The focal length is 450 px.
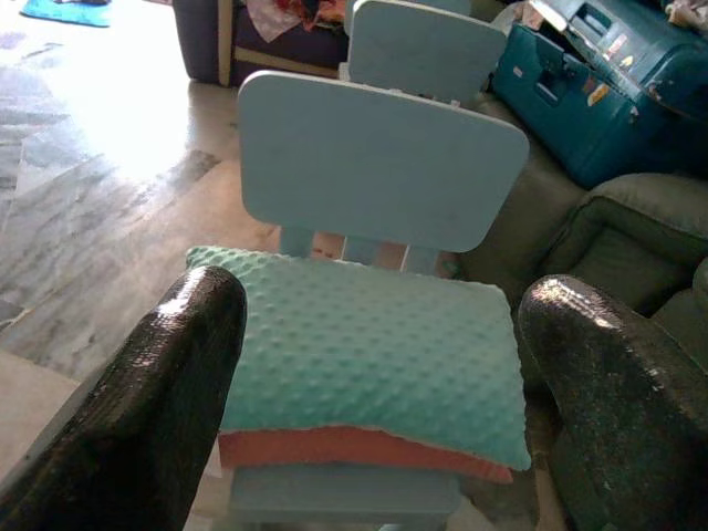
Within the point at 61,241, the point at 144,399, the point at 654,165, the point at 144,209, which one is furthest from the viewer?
the point at 144,209

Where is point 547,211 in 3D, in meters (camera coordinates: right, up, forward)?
(0.385, 0.102, 0.900)

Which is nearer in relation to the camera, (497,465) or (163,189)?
(497,465)

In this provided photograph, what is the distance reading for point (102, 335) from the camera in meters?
0.927

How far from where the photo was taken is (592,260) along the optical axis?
2.733ft

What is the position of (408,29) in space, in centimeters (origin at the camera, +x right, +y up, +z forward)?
(11.4, 51.7, 98.3)

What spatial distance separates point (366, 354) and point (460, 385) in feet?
0.351

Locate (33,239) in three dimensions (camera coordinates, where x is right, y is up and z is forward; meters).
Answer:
(-0.786, 0.055, 1.074)

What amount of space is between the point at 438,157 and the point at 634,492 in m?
0.537

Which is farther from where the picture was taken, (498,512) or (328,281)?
(498,512)

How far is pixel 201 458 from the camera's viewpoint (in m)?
0.079

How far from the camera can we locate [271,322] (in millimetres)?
477

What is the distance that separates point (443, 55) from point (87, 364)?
102.2 centimetres

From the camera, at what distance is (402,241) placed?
637 mm

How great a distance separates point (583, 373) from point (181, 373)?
0.069 metres

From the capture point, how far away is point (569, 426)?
8.7 cm

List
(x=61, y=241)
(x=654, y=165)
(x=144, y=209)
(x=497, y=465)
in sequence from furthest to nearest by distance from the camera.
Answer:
(x=144, y=209) > (x=61, y=241) > (x=654, y=165) > (x=497, y=465)

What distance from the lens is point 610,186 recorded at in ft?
2.542

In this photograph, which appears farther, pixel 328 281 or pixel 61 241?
pixel 61 241

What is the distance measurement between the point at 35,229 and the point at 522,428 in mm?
1185

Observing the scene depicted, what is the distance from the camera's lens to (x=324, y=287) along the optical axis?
1.751ft

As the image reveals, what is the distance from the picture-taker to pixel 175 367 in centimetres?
6.6

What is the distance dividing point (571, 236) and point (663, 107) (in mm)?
263
